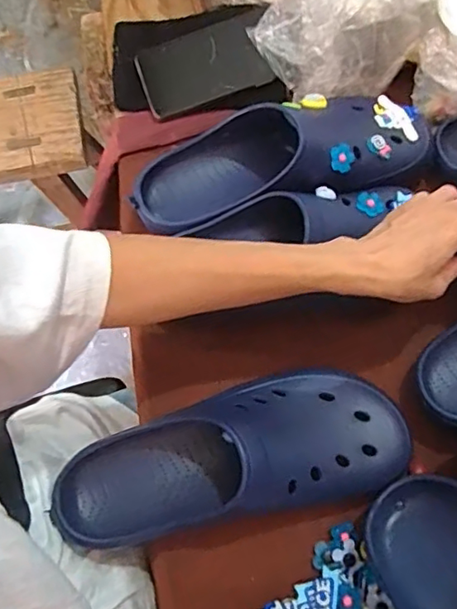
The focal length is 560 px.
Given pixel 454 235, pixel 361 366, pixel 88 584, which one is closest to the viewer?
pixel 454 235

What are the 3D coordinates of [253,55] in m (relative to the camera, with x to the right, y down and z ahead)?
(0.027, -0.257, 0.571)

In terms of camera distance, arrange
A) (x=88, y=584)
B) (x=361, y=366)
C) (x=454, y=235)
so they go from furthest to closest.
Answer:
(x=361, y=366)
(x=88, y=584)
(x=454, y=235)

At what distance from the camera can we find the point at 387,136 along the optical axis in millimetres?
525

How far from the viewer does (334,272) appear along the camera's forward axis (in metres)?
0.397

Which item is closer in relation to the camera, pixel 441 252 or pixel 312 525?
pixel 441 252

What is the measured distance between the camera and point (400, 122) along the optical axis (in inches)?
20.93

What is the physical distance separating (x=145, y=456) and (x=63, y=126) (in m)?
0.521

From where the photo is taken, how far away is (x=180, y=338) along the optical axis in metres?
0.533

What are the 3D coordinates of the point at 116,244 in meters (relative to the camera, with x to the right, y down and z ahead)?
(-0.076, -0.041, 0.391)

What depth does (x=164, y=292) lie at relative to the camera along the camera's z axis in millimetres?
391

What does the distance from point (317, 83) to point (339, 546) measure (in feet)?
1.419

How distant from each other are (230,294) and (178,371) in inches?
5.78

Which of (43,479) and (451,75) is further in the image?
(451,75)

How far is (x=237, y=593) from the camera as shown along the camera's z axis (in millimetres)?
453

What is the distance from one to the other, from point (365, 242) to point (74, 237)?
0.678 feet

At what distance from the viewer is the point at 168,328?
53.7cm

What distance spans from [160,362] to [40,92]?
508mm

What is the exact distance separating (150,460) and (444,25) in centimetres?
49.0

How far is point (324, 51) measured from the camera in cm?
53.3

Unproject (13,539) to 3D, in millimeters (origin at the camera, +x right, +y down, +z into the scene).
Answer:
(-111, 123, 305)

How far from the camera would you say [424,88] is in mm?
582
